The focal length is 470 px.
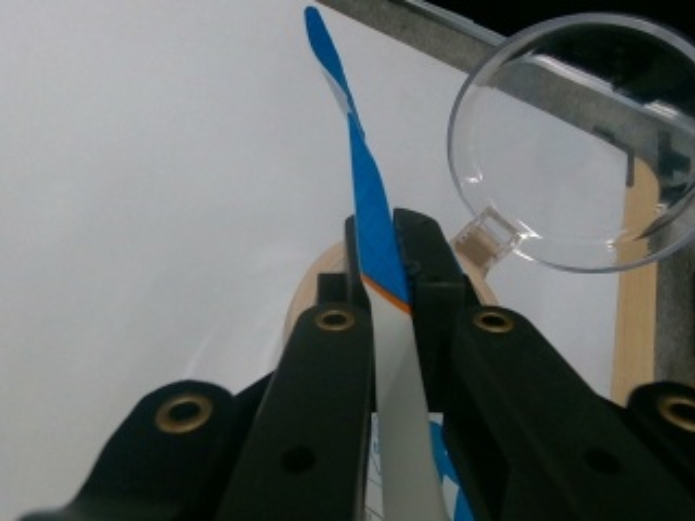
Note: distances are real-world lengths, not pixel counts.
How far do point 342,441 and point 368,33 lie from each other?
36.0 cm

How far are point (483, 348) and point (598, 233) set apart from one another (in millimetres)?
300

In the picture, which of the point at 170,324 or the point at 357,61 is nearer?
the point at 170,324

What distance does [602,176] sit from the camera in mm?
351

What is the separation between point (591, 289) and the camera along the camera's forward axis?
1.006 ft

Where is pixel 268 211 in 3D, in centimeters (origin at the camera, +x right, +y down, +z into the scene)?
(-4.6, -2.8, 27.4)

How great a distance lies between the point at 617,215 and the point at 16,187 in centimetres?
38.1

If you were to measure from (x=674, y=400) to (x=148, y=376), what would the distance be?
21.4 centimetres

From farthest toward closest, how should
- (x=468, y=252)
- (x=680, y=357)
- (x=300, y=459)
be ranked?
1. (x=680, y=357)
2. (x=468, y=252)
3. (x=300, y=459)

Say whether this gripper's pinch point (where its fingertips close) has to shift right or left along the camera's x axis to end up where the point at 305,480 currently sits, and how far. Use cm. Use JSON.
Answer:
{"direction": "left", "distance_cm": 1.6}

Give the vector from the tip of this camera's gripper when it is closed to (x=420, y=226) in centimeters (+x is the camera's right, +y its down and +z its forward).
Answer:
(0.6, -1.0, 0.8)

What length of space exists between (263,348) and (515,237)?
13.8 centimetres

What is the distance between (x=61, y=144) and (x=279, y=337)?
0.531 ft

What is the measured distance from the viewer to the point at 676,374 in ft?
3.457

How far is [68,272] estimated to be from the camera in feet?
0.768

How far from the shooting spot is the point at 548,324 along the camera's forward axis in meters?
0.287

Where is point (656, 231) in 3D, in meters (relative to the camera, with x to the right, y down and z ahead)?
(0.094, -0.009, 0.141)

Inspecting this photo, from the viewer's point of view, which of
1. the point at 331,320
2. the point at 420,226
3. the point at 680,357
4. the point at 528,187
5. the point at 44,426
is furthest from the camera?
the point at 680,357

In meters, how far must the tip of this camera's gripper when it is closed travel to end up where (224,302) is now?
0.156

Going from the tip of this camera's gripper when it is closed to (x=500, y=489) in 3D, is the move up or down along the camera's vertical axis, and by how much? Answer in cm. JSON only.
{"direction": "down", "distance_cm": 2.8}

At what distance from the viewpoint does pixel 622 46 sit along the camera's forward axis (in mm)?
127

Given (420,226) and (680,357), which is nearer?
(420,226)

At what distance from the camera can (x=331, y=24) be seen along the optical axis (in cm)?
35.2

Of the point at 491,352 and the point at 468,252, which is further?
the point at 468,252

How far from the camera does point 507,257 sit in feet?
0.985

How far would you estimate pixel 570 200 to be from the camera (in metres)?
0.334

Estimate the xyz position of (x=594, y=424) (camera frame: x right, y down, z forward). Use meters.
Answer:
(0.030, 0.020, 0.056)
